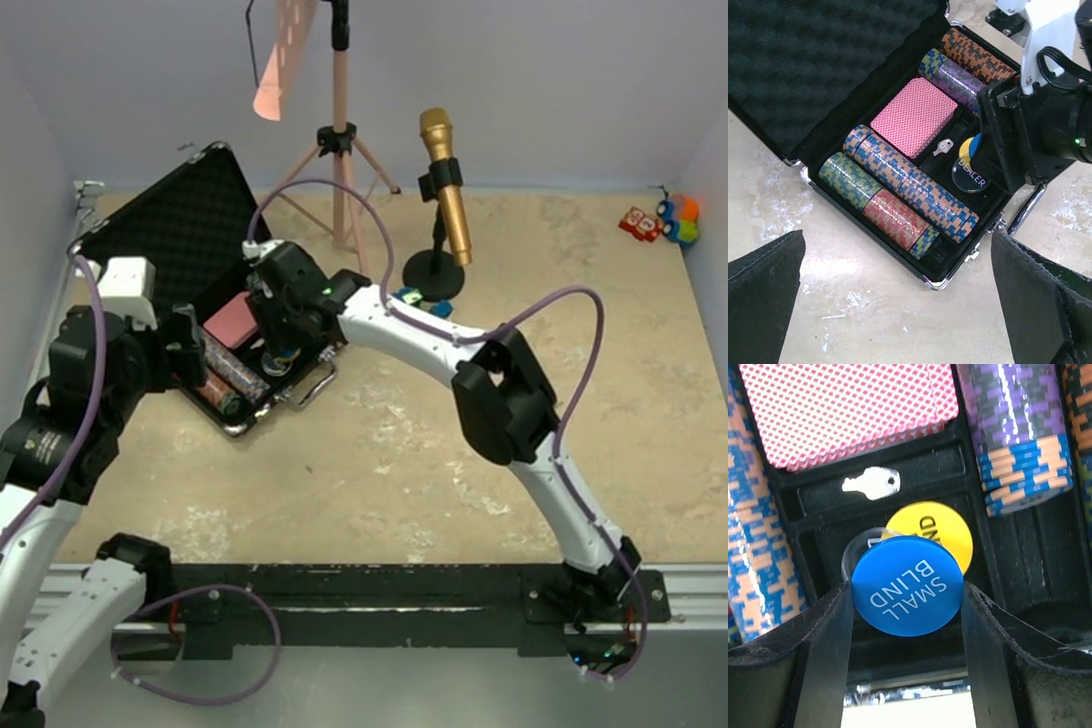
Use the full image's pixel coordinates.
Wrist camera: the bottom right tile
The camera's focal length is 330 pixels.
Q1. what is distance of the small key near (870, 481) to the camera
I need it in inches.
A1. 7.1

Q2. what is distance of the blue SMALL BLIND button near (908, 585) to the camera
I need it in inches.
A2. 5.6

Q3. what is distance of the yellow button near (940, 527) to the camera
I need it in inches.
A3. 7.0

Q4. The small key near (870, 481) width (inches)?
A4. 0.7

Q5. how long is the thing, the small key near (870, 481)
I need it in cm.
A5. 3.1

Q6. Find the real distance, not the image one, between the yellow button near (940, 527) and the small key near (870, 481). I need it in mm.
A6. 45

